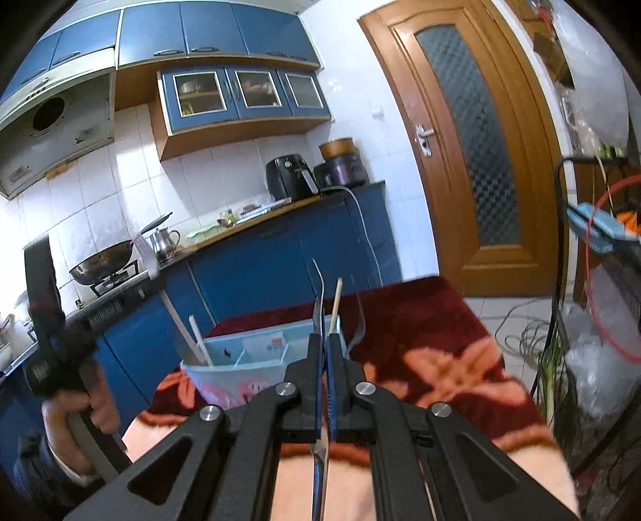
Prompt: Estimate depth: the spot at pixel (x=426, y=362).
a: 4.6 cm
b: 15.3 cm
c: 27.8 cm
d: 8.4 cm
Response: c

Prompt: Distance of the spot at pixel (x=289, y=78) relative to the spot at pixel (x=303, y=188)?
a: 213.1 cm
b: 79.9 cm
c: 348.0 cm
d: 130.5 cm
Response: b

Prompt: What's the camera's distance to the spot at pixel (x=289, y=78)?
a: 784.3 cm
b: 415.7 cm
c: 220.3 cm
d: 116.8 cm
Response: d

